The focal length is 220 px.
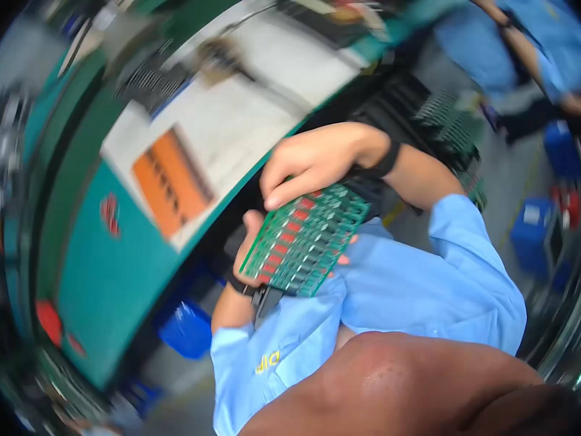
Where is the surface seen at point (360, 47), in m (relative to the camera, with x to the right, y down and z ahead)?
(0.133, -0.330, 0.323)

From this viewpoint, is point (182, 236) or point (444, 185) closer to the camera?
point (444, 185)

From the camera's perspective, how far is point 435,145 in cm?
57.3

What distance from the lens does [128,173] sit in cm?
34.9

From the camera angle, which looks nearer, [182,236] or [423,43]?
[182,236]

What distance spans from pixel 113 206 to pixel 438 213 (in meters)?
0.597

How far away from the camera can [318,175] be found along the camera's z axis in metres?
0.236

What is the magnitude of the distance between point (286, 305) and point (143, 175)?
0.353m

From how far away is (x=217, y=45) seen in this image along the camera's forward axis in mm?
279

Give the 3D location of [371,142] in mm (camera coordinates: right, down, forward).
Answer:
(91, -85, 231)

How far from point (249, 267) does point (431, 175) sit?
0.287 m

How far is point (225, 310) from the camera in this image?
0.375m

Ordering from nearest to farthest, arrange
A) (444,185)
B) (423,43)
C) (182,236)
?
1. (444,185)
2. (182,236)
3. (423,43)

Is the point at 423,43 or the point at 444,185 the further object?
the point at 423,43

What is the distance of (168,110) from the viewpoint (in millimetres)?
342

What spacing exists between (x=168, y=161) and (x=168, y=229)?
0.124m

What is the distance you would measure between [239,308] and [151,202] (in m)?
0.254

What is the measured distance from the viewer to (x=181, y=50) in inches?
12.63

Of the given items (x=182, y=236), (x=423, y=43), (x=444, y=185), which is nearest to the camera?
(x=444, y=185)

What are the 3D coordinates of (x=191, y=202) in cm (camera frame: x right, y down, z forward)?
(-17.0, -2.5, 35.8)

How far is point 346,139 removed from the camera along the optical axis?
8.93 inches

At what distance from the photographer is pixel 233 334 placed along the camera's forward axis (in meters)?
0.351

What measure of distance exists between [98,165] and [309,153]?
1.504 feet
